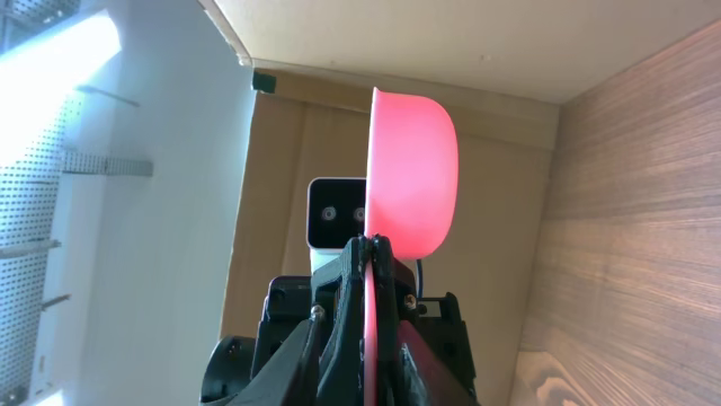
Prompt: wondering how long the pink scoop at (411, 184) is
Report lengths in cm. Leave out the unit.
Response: 6.8

